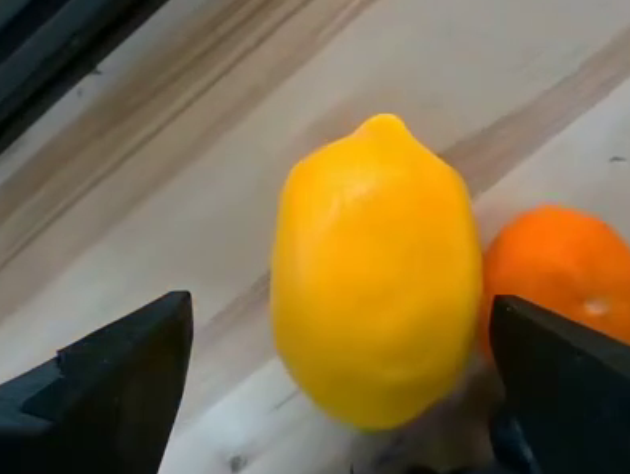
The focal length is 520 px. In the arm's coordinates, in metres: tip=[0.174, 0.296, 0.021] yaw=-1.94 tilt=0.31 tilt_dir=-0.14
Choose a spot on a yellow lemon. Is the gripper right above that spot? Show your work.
Yellow lemon: at (378, 269)
Going straight down, the gripper lands at: (353, 319)
Offset right in the picture ≈ 0.005 m
Offset up in the picture ≈ 0.012 m
Picture right, in the arm's axes = (cos(yaw), sin(yaw)) = (cos(-1.94), sin(-1.94)) = (-0.361, -0.933)
Picture up, in the arm's axes = (-sin(yaw), cos(yaw)) = (0.933, -0.361)
Move = offset right × picture right + offset up × picture up = 0.005 × (-0.361, -0.933) + 0.012 × (0.933, -0.361) = (0.009, -0.009) m
Goal = tip + move = (0.174, 0.296) + (0.009, -0.009) = (0.183, 0.287) m
Length of the move = √(0.009² + (-0.009)²) = 0.013 m
Lined up (within 0.02 m)? 0.013 < 0.02, so yes
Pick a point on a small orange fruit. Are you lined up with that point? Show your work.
Small orange fruit: at (570, 273)
Going straight down, the gripper lands at: (353, 319)
Offset right in the picture ≈ 0.049 m
Offset up in the picture ≈ 0.009 m
Picture right, in the arm's axes = (cos(yaw), sin(yaw)) = (cos(-1.94), sin(-1.94)) = (-0.361, -0.933)
Picture up, in the arm's axes = (-sin(yaw), cos(yaw)) = (0.933, -0.361)
Move = offset right × picture right + offset up × picture up = 0.049 × (-0.361, -0.933) + 0.009 × (0.933, -0.361) = (-0.009, -0.049) m
Goal = tip + move = (0.174, 0.296) + (-0.009, -0.049) = (0.165, 0.247) m
Length of the move = √((-0.009)² + (-0.049)²) = 0.050 m
Lined up (within 0.02 m)? 0.050 ≥ 0.02, so no
